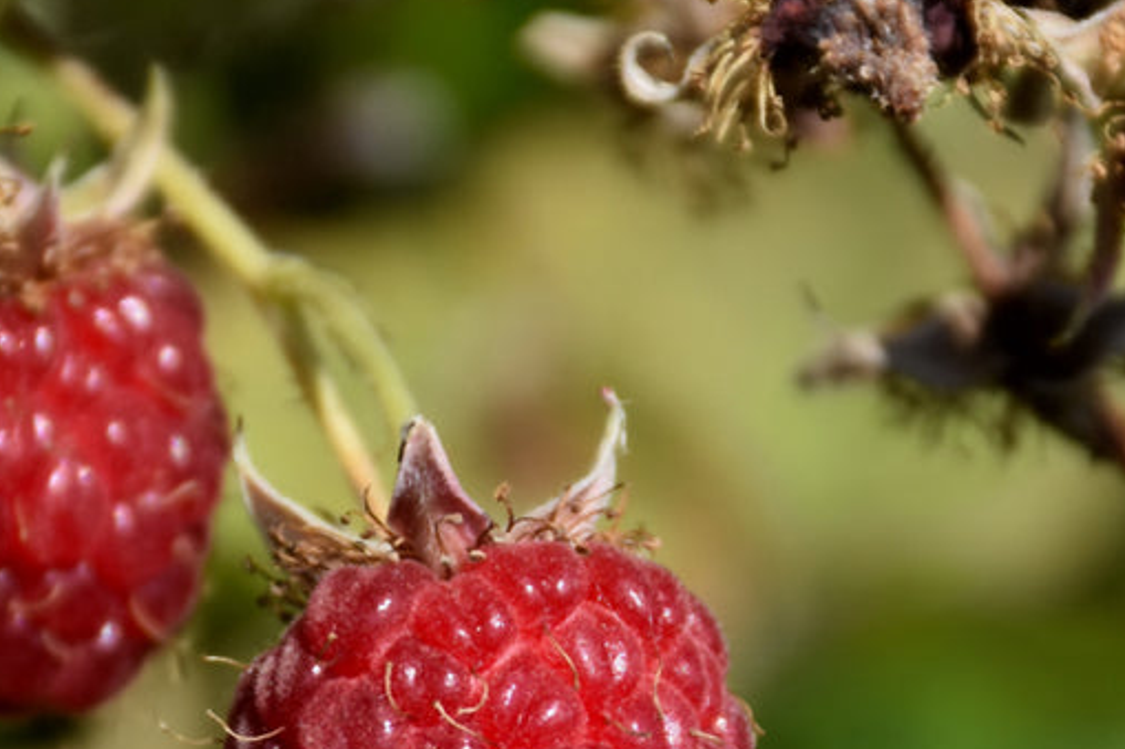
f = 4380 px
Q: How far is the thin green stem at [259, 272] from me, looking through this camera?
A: 15.8cm
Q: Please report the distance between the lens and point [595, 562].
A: 15.2cm
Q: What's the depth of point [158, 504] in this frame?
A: 16.0cm
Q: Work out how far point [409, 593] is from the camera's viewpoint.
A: 15.0cm
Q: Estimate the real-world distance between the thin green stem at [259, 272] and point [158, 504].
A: 0.9cm
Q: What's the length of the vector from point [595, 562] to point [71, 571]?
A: 2.0cm
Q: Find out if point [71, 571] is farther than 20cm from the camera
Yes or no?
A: no
